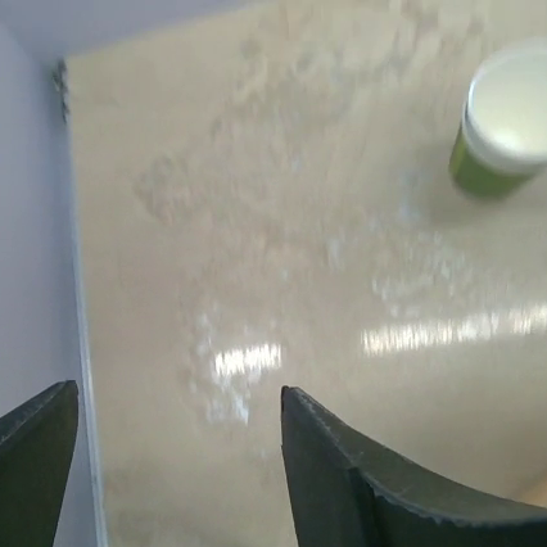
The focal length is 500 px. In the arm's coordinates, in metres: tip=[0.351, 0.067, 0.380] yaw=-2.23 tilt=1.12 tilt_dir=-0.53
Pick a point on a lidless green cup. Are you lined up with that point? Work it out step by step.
Lidless green cup: pixel (534, 109)
Going straight down, the gripper lands at: (287, 429)
Error right in the image ≈ 0.199 m
Error up in the image ≈ 0.216 m
Image right, in the arm's axes = (cos(yaw), sin(yaw)) = (cos(-2.23), sin(-2.23)) = (-0.612, -0.790)
Image up, in the arm's axes = (-sin(yaw), cos(yaw)) = (0.790, -0.612)
Move = error right * image right + error up * image up = 0.199 * (-0.612, -0.790) + 0.216 * (0.790, -0.612) = (0.049, -0.289) m
Goal = tip + move = (0.351, 0.067) + (0.049, -0.289) = (0.400, -0.222) m
Length of the move = sqrt(0.049^2 + (-0.289)^2) = 0.293 m
Lined up (within 0.02 m)? 0.293 >= 0.02, so no
